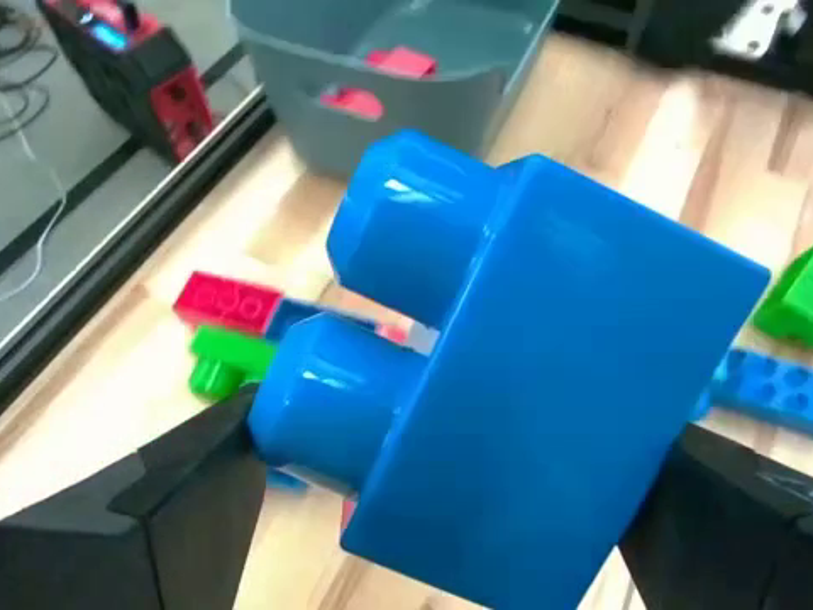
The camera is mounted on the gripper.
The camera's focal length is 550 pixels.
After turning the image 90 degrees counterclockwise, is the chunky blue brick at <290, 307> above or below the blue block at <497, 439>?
Below.
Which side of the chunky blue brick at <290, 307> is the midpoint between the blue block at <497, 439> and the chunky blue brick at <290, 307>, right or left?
Right.
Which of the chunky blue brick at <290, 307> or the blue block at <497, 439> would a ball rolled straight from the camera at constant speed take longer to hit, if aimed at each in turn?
The chunky blue brick.
